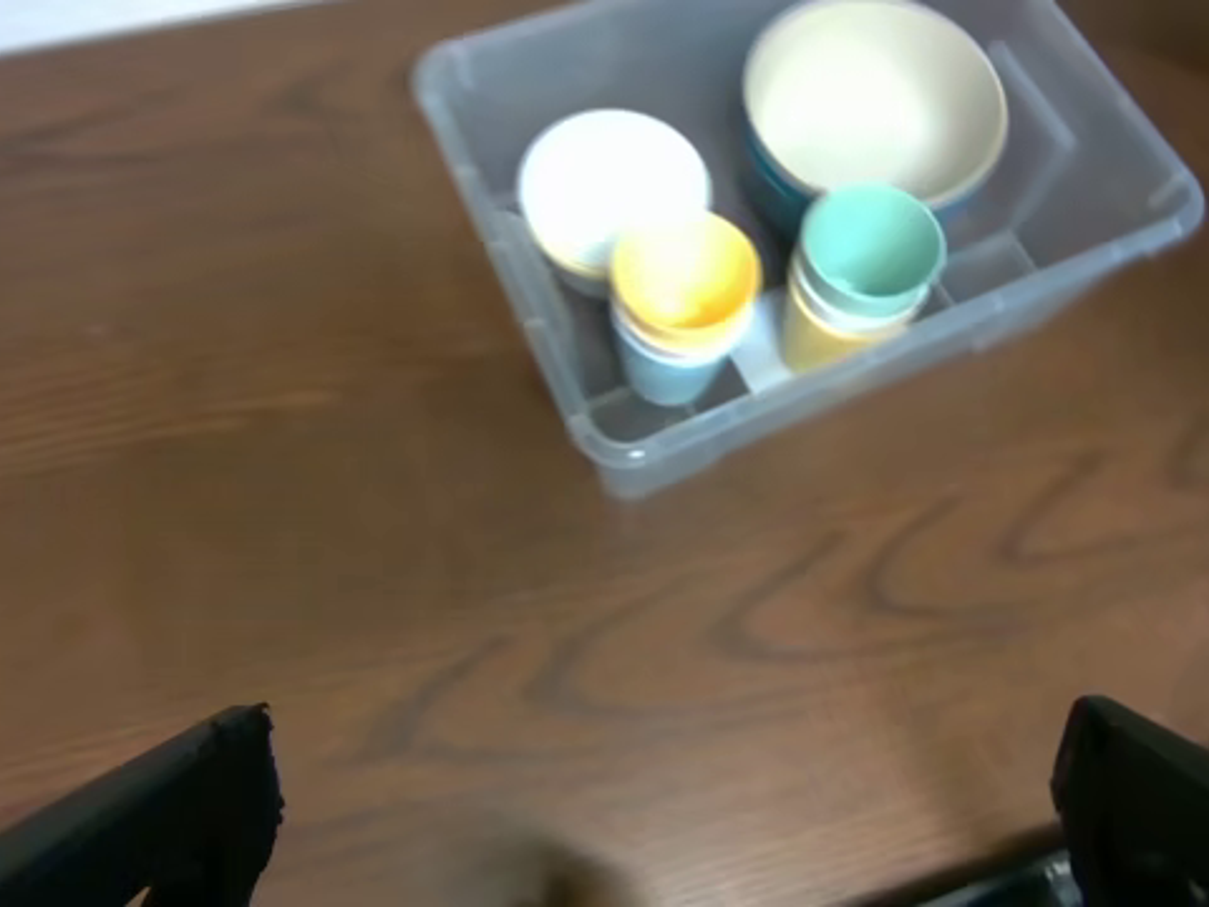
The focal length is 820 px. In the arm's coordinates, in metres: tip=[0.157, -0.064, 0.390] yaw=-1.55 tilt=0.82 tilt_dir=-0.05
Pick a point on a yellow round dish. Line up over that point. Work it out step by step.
Yellow round dish: pixel (686, 265)
Going straight down, the gripper lands at: (595, 762)
Gap right in the picture: about 0.040 m
Gap up in the picture: about 0.255 m
Picture right, in the arm's axes = (cos(yaw), sin(yaw)) = (cos(-1.55), sin(-1.55)) = (0.021, -1.000)
Picture up, in the arm's axes = (-sin(yaw), cos(yaw)) = (1.000, 0.021)
Move = gap right * picture right + gap up * picture up = 0.040 * (0.021, -1.000) + 0.255 * (1.000, 0.021) = (0.256, -0.035) m
Goal = tip + move = (0.157, -0.064) + (0.256, -0.035) = (0.413, -0.099) m
Distance to move = sqrt(0.256^2 + (-0.035)^2) = 0.258 m
Lined up before the move (within 0.02 m)? 0.258 >= 0.02, so no
